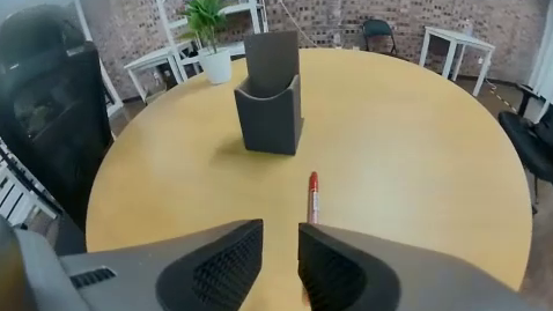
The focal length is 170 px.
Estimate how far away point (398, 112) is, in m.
0.303
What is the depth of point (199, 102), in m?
0.440
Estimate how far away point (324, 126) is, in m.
0.296
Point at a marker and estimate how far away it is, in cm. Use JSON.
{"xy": [312, 194], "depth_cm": 19.8}
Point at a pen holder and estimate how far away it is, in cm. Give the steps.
Position in the image: (272, 111)
Endpoints: (264, 33), (270, 153)
Apparent size = √((270 − 264)² + (153 − 33)²) = 120 px
Real size ≈ 17.5 cm
Depth = focal length × real size ÷ apparent size = 170 × 17.5 ÷ 120 = 24.8 cm
